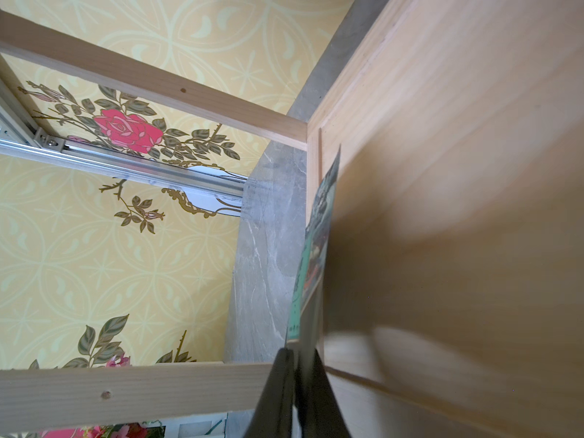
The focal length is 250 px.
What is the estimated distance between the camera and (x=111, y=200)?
526 millimetres

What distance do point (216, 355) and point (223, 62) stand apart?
1.699 ft

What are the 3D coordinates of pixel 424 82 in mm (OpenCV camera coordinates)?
(52, -51, 98)

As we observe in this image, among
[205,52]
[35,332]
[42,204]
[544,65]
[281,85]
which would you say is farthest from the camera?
[42,204]

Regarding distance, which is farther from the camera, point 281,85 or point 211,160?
point 211,160

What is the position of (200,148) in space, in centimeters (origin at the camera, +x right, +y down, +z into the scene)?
(-18.6, -13.4, 50.4)

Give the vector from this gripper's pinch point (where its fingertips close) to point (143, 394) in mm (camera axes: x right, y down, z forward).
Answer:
(-67, 22, 15)

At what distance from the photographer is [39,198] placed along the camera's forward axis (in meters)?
0.474

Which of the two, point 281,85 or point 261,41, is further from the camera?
point 281,85

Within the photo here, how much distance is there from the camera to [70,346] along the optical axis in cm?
44.4

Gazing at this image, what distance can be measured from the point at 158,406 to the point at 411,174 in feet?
0.471

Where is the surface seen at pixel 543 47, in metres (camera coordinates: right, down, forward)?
(0.065, -0.041, 0.063)

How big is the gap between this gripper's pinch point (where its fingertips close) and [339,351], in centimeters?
3.1

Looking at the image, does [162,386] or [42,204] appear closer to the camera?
[162,386]

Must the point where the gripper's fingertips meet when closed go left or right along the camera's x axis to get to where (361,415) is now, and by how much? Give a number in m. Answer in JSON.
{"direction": "right", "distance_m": 0.026}

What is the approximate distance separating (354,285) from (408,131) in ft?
0.216

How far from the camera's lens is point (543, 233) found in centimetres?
5.7

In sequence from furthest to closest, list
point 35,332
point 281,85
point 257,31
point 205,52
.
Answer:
point 35,332, point 281,85, point 205,52, point 257,31

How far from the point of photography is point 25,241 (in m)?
0.451

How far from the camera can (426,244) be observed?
0.277 ft

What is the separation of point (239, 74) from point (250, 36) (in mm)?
55

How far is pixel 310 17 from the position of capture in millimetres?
261

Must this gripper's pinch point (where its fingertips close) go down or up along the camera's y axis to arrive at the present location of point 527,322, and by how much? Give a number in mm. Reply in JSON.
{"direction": "up", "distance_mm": 29}

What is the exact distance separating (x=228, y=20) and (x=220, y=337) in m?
0.533

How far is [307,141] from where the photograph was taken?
0.195m

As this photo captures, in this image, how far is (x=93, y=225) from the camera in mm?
502

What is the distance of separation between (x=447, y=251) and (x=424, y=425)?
4.8 centimetres
